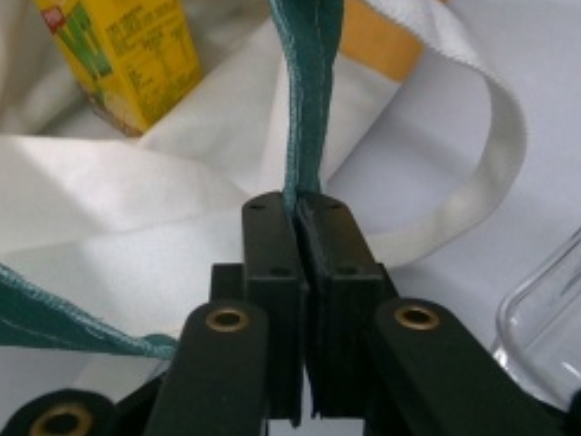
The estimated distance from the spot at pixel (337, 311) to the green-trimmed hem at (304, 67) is 2.2 in.
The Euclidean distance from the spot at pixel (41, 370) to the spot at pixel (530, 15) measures 11.9 in.
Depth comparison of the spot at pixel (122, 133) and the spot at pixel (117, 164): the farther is the spot at pixel (122, 133).
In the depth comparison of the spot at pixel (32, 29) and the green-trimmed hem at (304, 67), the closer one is the green-trimmed hem at (304, 67).
